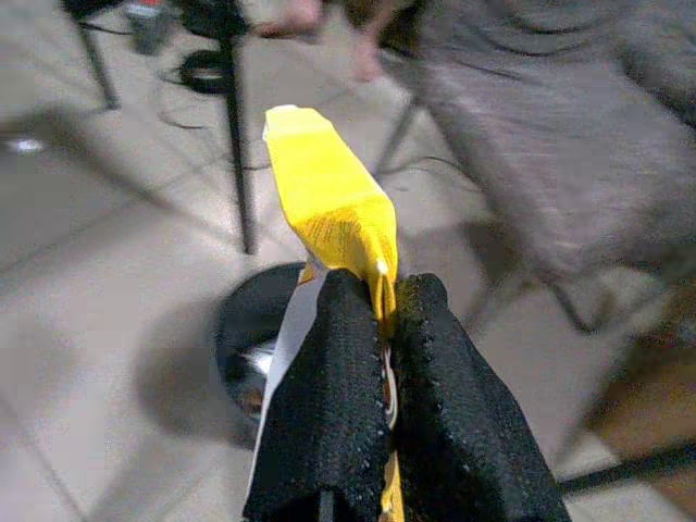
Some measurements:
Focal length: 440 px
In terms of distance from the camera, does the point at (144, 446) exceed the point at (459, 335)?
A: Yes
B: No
A
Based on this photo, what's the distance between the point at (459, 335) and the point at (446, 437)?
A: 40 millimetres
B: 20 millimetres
B
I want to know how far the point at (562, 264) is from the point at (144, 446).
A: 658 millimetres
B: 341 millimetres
A
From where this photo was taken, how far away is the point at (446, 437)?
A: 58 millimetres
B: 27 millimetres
A
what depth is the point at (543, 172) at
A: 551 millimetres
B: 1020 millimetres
A
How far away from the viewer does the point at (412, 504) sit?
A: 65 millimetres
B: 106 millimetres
A
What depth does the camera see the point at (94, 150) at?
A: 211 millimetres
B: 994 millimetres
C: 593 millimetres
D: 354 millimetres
B
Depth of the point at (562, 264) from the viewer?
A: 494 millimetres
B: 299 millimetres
A
